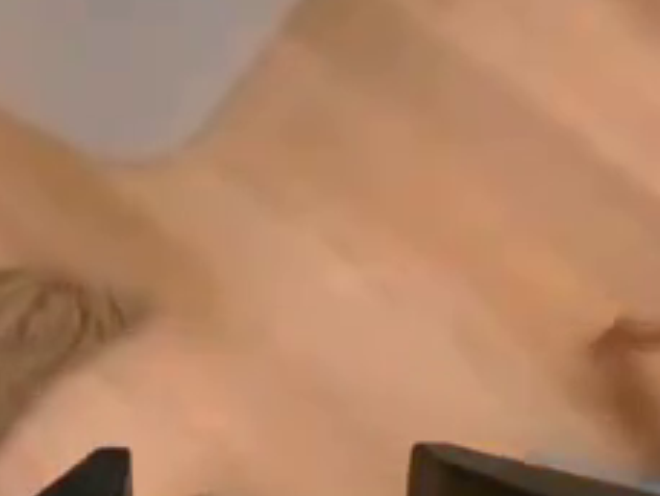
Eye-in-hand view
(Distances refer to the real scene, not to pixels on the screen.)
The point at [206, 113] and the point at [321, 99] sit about 1.8 inches from each other.
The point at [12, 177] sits 13.5 inches from the camera.
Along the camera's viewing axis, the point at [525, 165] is 14.6 inches out.
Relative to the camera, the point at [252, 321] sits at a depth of 13.4 inches.
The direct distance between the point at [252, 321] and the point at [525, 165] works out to 4.7 inches.
